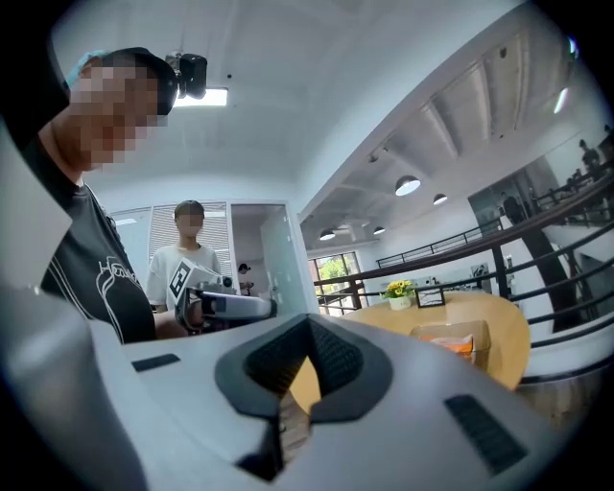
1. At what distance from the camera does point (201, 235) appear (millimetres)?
Point (201, 235) sits about 1419 millimetres away.
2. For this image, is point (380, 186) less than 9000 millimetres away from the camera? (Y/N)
Y
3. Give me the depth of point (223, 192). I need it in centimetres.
It's roughly 167.3 centimetres from the lens.
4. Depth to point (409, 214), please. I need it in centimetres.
448.5 centimetres or so.
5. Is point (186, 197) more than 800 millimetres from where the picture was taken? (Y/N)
Y
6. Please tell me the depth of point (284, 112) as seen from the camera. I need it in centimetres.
Around 160.5 centimetres.
